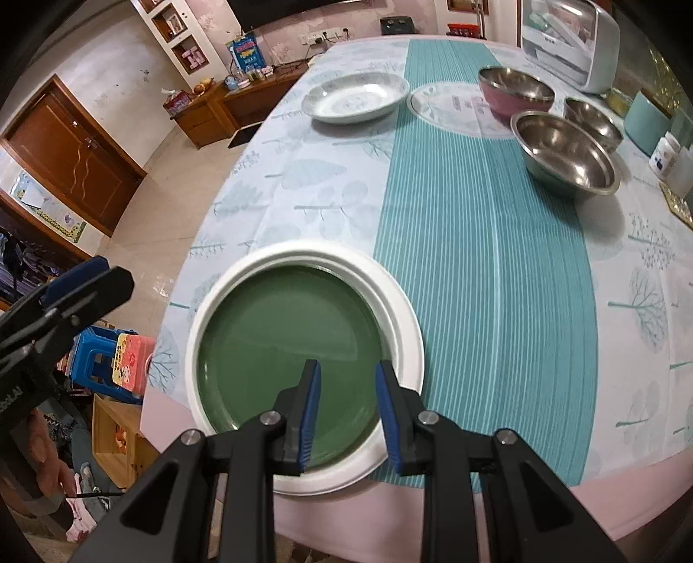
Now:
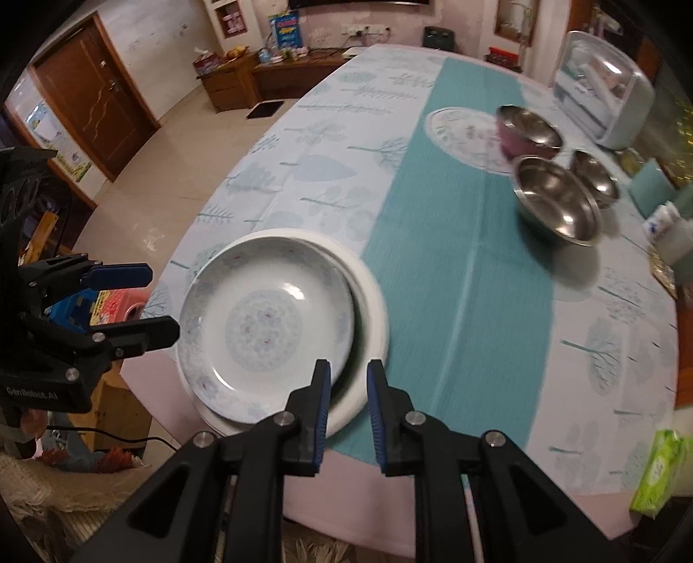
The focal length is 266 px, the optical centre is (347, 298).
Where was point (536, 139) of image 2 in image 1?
[526, 94]
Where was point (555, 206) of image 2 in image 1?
[565, 160]
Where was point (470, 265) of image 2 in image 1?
[494, 239]
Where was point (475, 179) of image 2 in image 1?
[475, 148]
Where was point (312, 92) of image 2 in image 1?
[284, 101]
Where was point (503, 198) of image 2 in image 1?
[510, 161]
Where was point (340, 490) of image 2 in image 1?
[397, 520]
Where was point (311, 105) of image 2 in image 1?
[285, 114]
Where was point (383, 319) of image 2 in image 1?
[412, 321]
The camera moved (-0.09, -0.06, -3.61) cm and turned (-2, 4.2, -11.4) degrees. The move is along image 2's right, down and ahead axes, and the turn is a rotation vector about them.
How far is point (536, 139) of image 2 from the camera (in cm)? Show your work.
Same point in image 1: (526, 94)
Lens distortion: too large to triangulate
Depth ~ 29.4 cm
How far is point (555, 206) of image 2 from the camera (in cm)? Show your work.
Same point in image 1: (565, 160)
Lens distortion: too large to triangulate
Depth ~ 27.7 cm
